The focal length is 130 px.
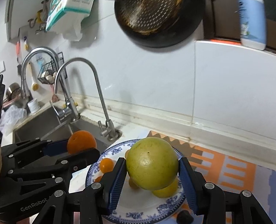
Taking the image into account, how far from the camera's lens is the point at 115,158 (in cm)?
29.9

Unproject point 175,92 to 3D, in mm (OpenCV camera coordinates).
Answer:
(90, -50, 315)

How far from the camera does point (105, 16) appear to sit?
32.5 cm

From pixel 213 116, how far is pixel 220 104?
0.125ft

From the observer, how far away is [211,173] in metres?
0.223

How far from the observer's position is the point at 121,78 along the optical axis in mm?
406

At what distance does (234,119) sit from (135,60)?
0.290 metres

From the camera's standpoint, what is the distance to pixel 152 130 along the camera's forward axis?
371 millimetres

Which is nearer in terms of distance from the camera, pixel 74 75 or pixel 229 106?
pixel 229 106

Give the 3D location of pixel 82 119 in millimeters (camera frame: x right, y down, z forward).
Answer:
(-249, 28, 555)

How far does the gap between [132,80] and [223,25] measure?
0.293 m

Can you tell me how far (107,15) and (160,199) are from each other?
0.486 m

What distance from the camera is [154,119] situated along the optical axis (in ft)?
1.245

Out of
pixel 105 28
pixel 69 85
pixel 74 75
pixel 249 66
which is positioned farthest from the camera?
pixel 69 85

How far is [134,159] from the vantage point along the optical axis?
0.328 feet

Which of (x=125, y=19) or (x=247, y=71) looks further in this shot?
(x=125, y=19)

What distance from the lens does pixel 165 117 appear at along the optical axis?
36.0 centimetres

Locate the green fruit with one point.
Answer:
(152, 163)
